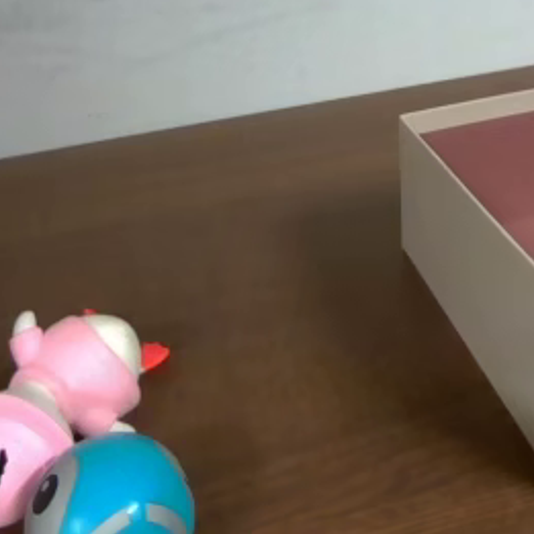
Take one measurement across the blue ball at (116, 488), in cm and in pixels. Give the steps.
Real size: about 5.2 cm
Opposite edges: (37, 488), (189, 488)
Size in pixels = 189 - 37 = 152 px
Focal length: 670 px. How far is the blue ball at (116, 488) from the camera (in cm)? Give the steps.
Depth = focal length * real size / size in pixels = 670 * 5.2 / 152 = 22.9 cm
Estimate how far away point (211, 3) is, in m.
0.58
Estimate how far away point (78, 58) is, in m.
0.58
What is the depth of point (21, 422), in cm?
26.2
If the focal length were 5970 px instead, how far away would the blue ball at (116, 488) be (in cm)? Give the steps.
Depth = focal length * real size / size in pixels = 5970 * 5.2 / 152 = 204.2 cm
